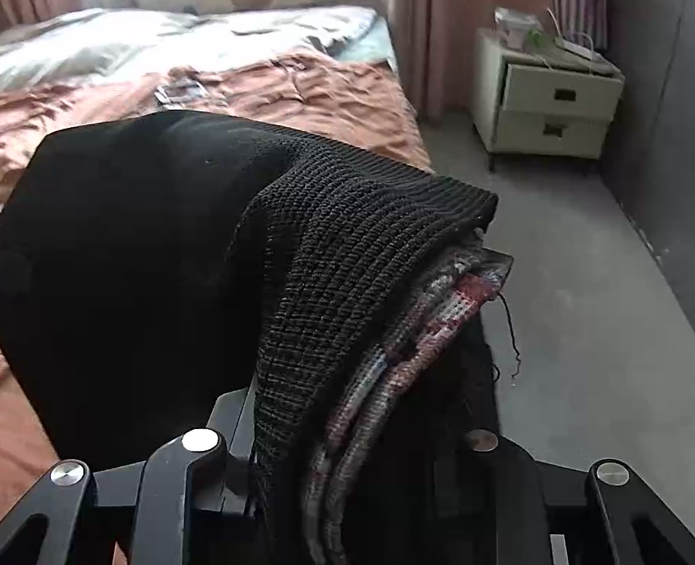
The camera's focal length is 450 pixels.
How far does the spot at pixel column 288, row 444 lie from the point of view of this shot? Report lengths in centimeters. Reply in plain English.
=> The spot at pixel column 288, row 444 sits about 7.8 cm away.
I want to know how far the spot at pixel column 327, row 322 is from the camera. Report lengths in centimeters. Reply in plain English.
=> 8.2 cm from the camera.
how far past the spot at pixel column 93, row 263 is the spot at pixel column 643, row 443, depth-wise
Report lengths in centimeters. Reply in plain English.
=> by 59.5 cm
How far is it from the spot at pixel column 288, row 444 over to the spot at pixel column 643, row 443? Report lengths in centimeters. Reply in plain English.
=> Somewhere around 97.2 cm.
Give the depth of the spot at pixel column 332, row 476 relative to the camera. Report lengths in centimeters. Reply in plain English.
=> Approximately 7.7 cm.
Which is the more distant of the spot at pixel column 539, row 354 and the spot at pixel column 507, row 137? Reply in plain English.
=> Probably the spot at pixel column 507, row 137.
